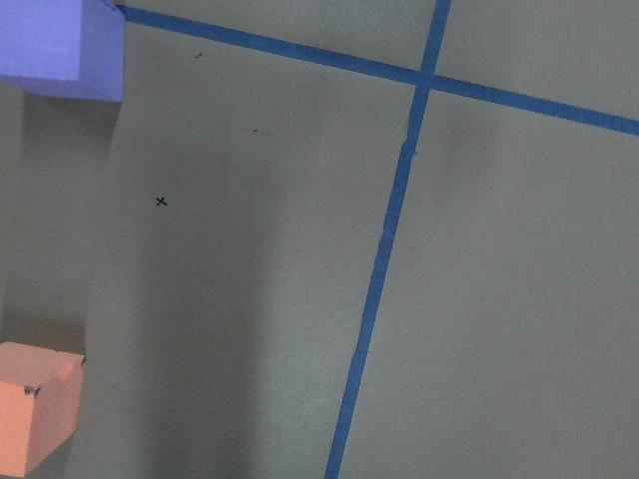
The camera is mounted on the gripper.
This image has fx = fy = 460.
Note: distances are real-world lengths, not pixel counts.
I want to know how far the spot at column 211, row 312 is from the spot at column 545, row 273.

Around 24.7 centimeters, point to point.

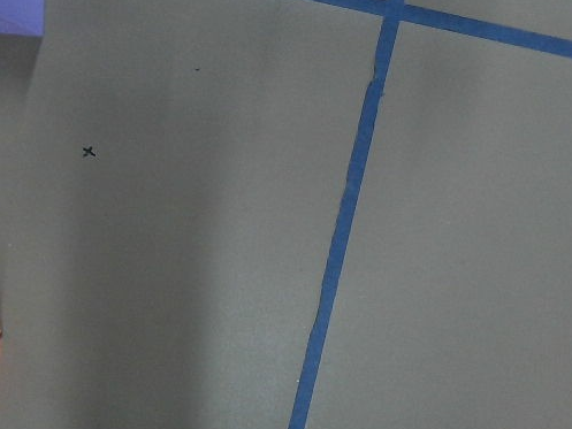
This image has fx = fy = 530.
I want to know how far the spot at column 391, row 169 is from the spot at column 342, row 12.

Around 10.1 centimeters, point to point.

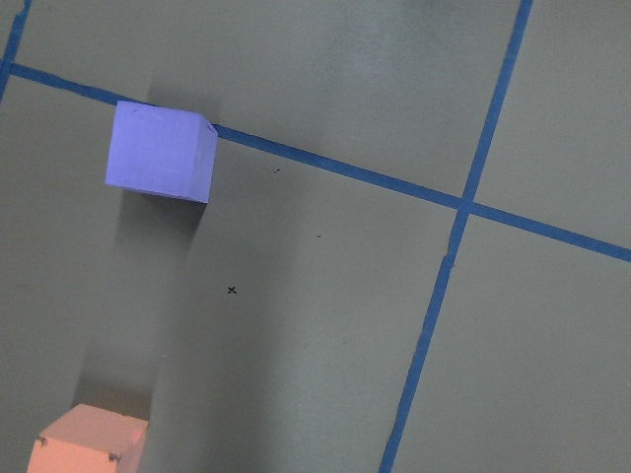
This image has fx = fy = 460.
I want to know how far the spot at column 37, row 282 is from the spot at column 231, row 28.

Around 26.5 centimeters, point to point.

